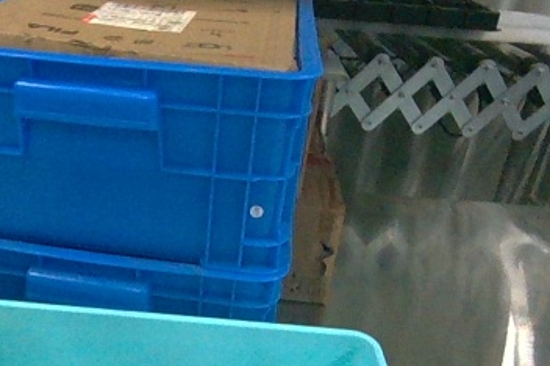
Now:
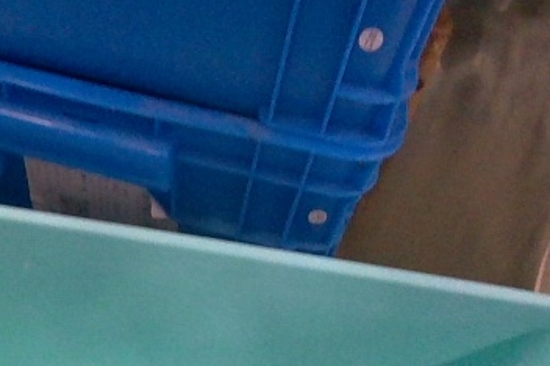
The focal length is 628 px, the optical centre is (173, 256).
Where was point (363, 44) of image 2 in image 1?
[252, 214]
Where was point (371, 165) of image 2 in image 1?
[271, 283]
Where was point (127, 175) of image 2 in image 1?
[120, 307]
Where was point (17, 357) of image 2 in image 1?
out of view
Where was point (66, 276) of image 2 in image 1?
[98, 336]
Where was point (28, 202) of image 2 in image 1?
hidden
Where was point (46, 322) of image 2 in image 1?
out of view
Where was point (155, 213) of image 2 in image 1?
hidden
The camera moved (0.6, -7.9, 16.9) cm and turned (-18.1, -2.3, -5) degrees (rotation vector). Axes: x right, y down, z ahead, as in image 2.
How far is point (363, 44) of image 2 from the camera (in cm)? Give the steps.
In image 1: (252, 214)
Lens distortion: small
Without the rotation = (252, 214) rotated by (18.1, 2.3, 5) degrees = (298, 12)
Parallax in x = 298 − 363 = -65 px
Pixels from centre = 298 − 173 = 125 px
Depth = (focal length × move right − pixels from centre × move ahead) ÷ parallax = (628 × 0.6 − 125 × 16.9) ÷ (-65) = (376.8 − 2112.5) ÷ (-65) = -1735.7 ÷ (-65) = 26.7 cm
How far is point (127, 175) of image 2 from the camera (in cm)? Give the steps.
In image 1: (120, 307)
Lens distortion: small
Without the rotation = (120, 307) rotated by (18.1, 2.3, 5) degrees = (149, 102)
Parallax in y = 102 − 175 = -73 px
Pixels from centre = 102 − 256 = -154 px
Depth = (focal length × move down − pixels from centre × move ahead) ÷ parallax = (628 × (-7.9) − (-154) × 16.9) ÷ (-73) = (-4961.2 − (-2602.6)) ÷ (-73) = -2358.6 ÷ (-73) = 32.3 cm
